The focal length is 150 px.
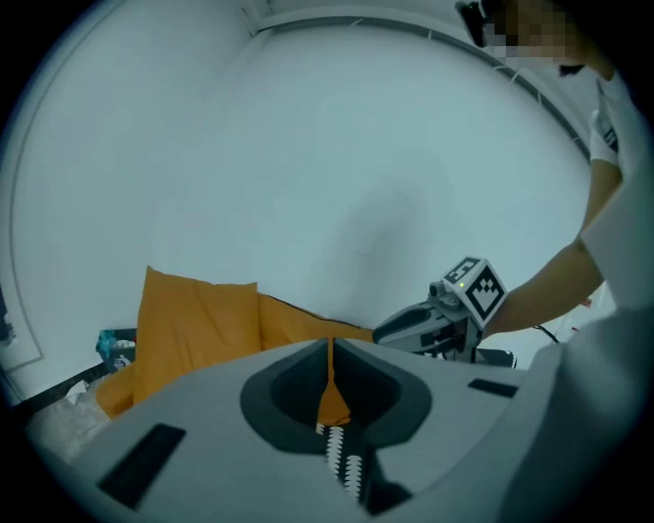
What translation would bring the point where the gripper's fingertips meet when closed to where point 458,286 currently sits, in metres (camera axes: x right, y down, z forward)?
(0.159, -0.022, 0.051)

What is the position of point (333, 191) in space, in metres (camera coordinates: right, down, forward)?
(0.022, -0.274, 0.560)

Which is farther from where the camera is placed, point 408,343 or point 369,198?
point 369,198

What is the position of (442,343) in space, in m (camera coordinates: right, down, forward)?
(0.164, 0.116, 0.173)

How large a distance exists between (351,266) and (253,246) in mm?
424

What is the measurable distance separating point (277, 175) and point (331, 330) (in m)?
0.643

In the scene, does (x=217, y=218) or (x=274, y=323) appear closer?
(x=274, y=323)

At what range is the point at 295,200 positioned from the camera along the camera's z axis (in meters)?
0.587

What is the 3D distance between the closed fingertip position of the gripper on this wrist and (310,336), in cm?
38.6

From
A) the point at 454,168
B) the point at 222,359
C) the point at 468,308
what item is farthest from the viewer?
the point at 454,168

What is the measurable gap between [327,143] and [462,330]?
719mm

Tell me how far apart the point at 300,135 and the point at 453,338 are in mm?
817

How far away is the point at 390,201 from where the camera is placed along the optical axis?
530mm

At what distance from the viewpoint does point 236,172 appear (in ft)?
1.999

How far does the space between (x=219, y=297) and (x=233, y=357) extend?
18.3 cm

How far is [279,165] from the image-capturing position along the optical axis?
579 mm

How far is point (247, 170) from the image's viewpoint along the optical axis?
60.0 cm

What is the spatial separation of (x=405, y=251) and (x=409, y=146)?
1.411 ft

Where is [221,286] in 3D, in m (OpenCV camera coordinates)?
(-0.356, 0.081, 0.451)

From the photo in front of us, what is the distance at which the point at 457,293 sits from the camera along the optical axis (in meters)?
0.156

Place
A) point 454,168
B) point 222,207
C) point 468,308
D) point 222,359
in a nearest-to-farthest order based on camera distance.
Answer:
point 468,308 → point 222,359 → point 454,168 → point 222,207

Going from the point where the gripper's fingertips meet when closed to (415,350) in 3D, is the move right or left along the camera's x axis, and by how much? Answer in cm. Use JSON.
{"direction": "right", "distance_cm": 11.2}

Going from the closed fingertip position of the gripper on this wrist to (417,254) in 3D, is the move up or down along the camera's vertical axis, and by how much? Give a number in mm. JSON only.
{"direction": "up", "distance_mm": 82}

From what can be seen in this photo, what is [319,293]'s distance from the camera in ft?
2.003

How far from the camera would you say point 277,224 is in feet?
1.996

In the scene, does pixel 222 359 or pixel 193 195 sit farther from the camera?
pixel 193 195

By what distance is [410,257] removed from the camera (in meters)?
0.540
